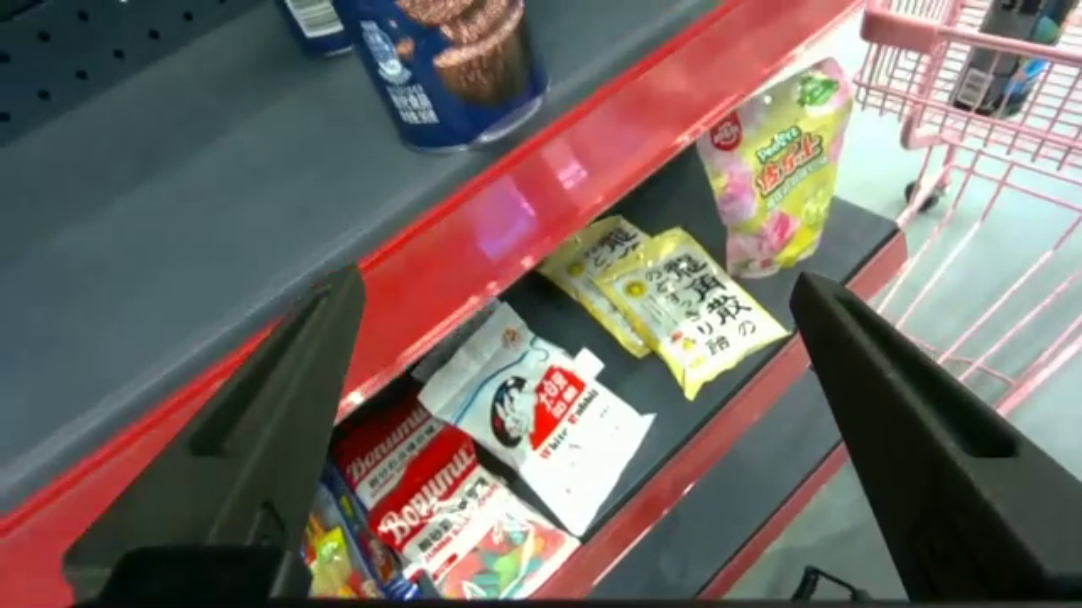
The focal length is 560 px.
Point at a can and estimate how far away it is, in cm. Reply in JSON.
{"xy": [445, 49], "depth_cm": 18.0}
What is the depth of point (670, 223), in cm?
70.2
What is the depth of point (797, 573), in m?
0.911
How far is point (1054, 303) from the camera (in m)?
1.081
